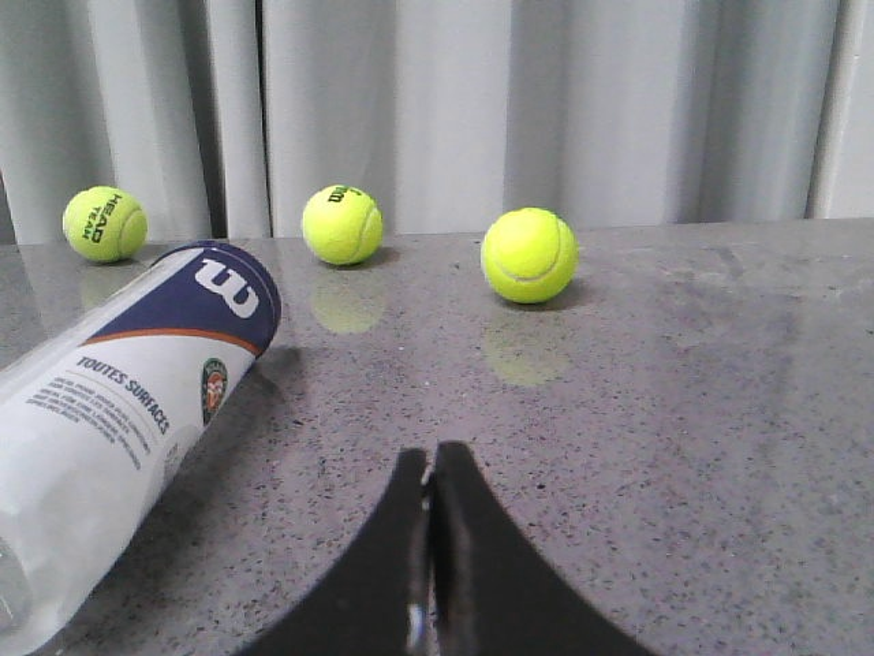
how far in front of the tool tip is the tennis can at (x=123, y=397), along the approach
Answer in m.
0.113 m along the approach axis.
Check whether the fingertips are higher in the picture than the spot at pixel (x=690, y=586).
Yes.
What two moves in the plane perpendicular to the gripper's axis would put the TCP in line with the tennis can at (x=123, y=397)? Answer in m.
It's 0.112 m left and 0.040 m down.
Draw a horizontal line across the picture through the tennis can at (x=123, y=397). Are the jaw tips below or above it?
The jaw tips appear below the tennis can at (x=123, y=397) in the picture.
